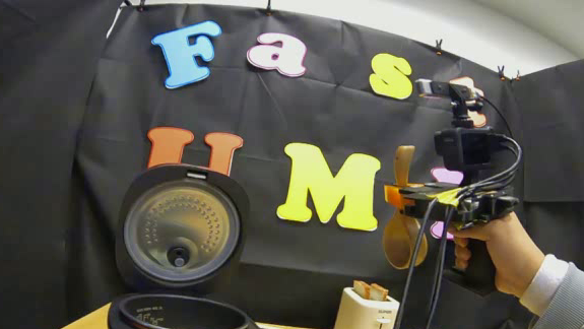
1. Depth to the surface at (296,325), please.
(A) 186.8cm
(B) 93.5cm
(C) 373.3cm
B
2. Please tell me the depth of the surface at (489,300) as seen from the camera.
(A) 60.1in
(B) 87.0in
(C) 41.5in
C
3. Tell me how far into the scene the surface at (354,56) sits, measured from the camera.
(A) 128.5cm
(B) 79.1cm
A
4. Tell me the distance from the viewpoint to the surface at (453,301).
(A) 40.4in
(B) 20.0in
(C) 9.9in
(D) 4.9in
A
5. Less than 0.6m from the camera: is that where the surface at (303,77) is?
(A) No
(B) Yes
A
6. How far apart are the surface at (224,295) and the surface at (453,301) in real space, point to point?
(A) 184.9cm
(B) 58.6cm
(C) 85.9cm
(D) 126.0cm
C
